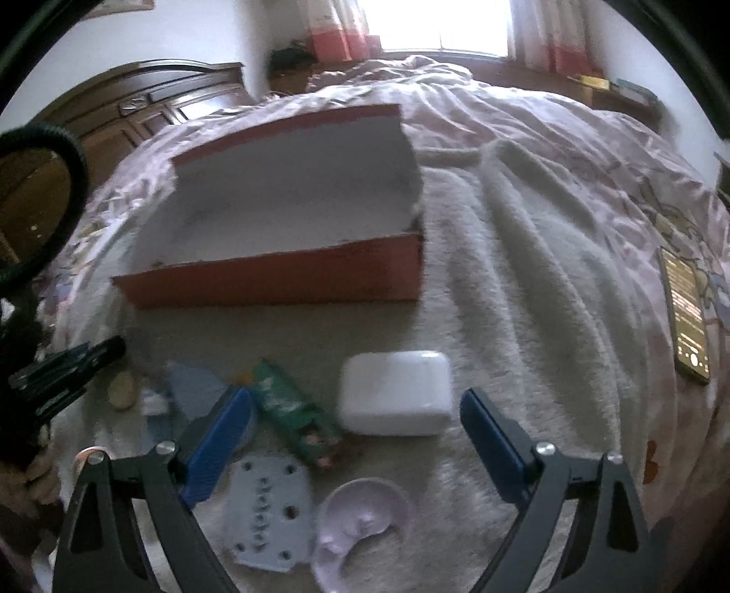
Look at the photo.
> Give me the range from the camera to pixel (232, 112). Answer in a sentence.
The camera is separated from pixel (232, 112) by 74.5 centimetres.
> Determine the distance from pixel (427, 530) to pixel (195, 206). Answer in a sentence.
The straight-line distance between pixel (427, 530) and pixel (195, 206) is 40.9 centimetres.
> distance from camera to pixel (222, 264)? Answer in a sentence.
The z-distance from the camera to pixel (222, 264) is 16.3 centimetres.
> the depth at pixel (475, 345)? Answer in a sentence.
Pixel (475, 345) has a depth from the camera of 14.7 centimetres.
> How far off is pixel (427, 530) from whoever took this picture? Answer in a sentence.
Measured from the camera, pixel (427, 530) is 9.4 centimetres away.
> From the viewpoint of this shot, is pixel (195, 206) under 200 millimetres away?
No.
